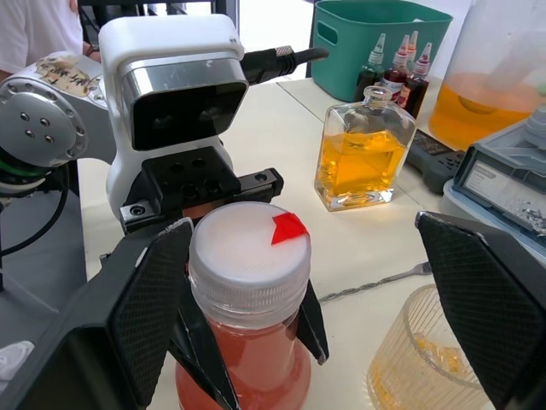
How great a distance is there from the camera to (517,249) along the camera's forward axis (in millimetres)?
69

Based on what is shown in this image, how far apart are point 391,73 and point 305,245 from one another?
53.7 centimetres

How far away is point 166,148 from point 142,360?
96 millimetres

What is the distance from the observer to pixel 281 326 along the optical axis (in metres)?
0.104

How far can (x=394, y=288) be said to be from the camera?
0.330m

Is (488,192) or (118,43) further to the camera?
(488,192)

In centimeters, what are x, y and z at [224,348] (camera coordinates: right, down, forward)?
(-1.6, 4.7, 10.8)

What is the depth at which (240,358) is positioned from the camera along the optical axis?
0.358ft

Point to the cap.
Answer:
[248, 241]

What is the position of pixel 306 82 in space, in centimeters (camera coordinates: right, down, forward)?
(7.2, -25.8, 72.0)

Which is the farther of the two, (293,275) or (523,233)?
(523,233)

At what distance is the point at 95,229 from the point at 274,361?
30.4 centimetres

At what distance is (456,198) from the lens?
39.8 centimetres

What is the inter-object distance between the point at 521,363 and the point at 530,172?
1.171ft

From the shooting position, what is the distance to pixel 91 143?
0.677ft

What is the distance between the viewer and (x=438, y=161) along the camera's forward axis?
0.446m

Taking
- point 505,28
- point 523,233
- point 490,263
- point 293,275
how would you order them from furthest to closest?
point 505,28, point 523,233, point 293,275, point 490,263

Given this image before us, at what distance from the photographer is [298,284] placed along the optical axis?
99mm
